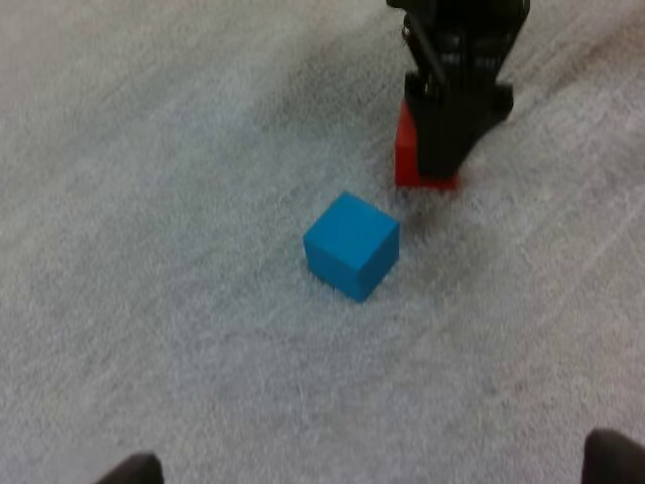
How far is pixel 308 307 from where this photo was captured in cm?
38.2

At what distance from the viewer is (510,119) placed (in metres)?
0.417

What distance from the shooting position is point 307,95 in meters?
0.456

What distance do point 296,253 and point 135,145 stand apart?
146 millimetres

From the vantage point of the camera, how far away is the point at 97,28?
1.666 ft

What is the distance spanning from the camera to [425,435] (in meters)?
0.333

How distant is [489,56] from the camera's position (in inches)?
11.14

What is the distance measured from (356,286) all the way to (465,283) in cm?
6.8

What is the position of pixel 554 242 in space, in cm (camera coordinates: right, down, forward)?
(13.2, -0.6, 37.1)

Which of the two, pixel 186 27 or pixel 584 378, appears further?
pixel 186 27

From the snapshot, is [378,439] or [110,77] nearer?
[378,439]

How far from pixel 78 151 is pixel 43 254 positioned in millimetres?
85

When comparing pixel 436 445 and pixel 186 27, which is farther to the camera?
pixel 186 27

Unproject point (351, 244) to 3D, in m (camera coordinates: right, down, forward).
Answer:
(0.009, -0.005, 0.341)

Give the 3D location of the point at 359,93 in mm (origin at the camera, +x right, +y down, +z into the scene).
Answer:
(17, -117, 450)

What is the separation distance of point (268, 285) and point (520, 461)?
0.179 metres

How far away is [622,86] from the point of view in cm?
41.6

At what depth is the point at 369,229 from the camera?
1.124 ft

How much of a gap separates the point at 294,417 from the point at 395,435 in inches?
2.28

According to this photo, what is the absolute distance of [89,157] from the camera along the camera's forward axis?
44.3 centimetres

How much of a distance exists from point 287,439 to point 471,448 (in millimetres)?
100
